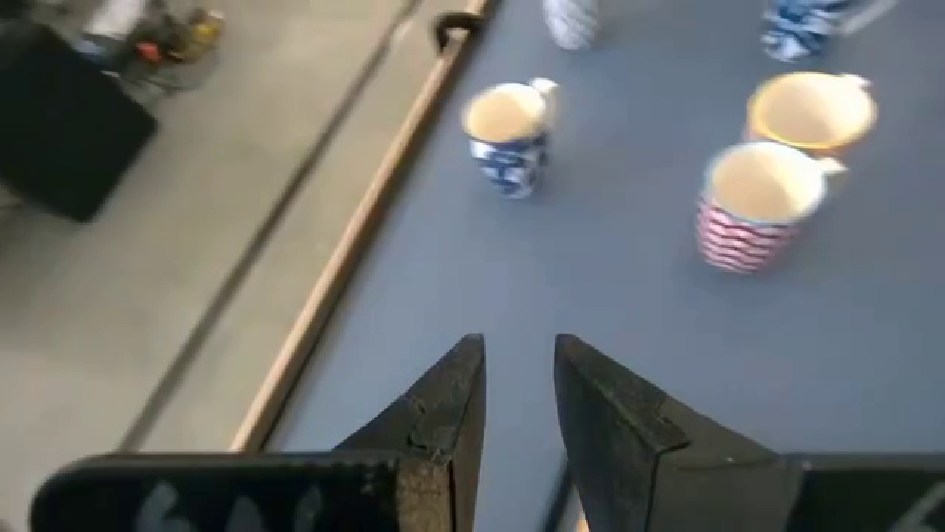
[request] How should the gripper move sideways to get away from the red-and-white patterned coffee mug seen at (765,189): to the left or to the right? Return JSON.
[reply] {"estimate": "left"}
[request] If you use the blue-flowered mug seen at (510,113) as a reference, is the red-and-white patterned coffee mug seen at (765,189) on the left or the right in the photo? Return JSON.
[reply] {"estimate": "right"}
[request] Does forward motion of 8 inches put the gripper's fingertips on the far side of the point level with the red-and-white patterned coffee mug seen at (765,189)? Return JSON.
[reply] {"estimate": false}
[request] Would a 30 inches forward shift leave the gripper's fingertips beyond the blue-flowered mug seen at (510,113)? Return JSON.
[reply] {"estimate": true}
